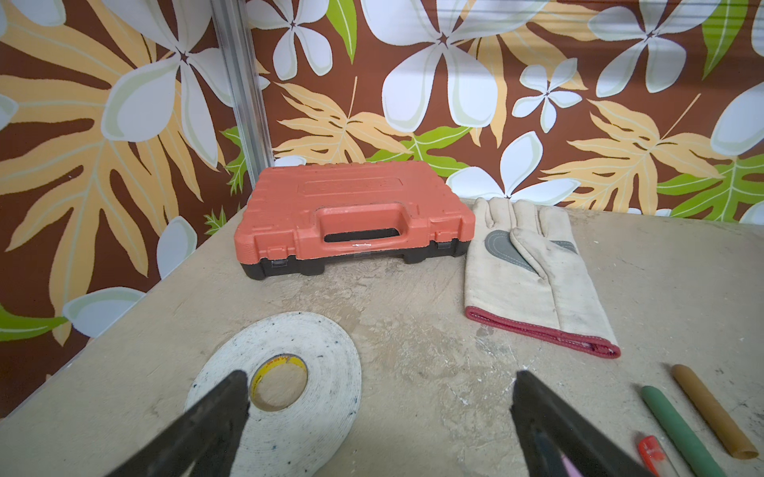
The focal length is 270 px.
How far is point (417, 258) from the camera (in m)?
0.313
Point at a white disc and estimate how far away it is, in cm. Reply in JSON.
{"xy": [293, 438], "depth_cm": 17.1}
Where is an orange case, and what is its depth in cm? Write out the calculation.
Pixel: (359, 204)
Edges: (238, 225), (465, 205)
Size in pixels = √((465 − 238)² + (225 − 205)²) = 228 px
Real size ≈ 25.4 cm
Depth = focal length × real size / size in pixels = 270 × 25.4 / 228 = 30.1 cm
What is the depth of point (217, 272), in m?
0.298
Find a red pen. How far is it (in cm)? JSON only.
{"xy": [656, 456], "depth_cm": 17.2}
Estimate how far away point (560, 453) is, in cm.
7.4
